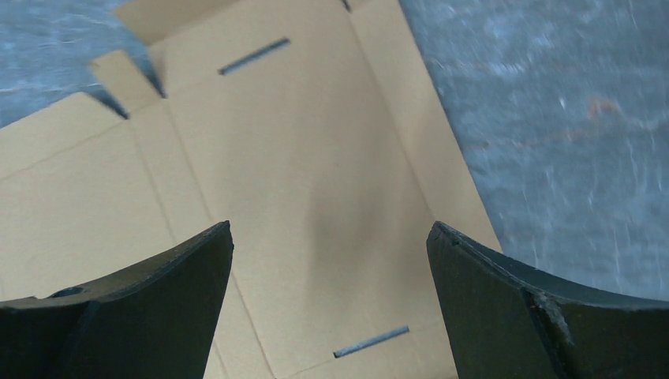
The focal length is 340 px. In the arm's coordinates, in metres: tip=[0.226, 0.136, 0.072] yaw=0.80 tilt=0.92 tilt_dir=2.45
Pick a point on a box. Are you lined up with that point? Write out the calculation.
Box: pixel (293, 142)
Spot straight below the gripper: (340, 220)
Gap right in the image ~ -0.030 m
Gap up in the image ~ 0.049 m
Image right, in the arm's axes = (cos(yaw), sin(yaw)) = (cos(0.80), sin(0.80)) = (0.697, 0.717)
Image up, in the arm's axes = (-sin(yaw), cos(yaw)) = (-0.717, 0.697)
Move = gap right * image right + gap up * image up = -0.030 * (0.697, 0.717) + 0.049 * (-0.717, 0.697) = (-0.056, 0.013) m
New position = tip + move = (0.226, 0.136) + (-0.056, 0.013) = (0.170, 0.149) m
Length of the move = sqrt((-0.056)**2 + 0.013**2) = 0.057 m
Lined up (within 0.02 m)? 0.057 >= 0.02, so no
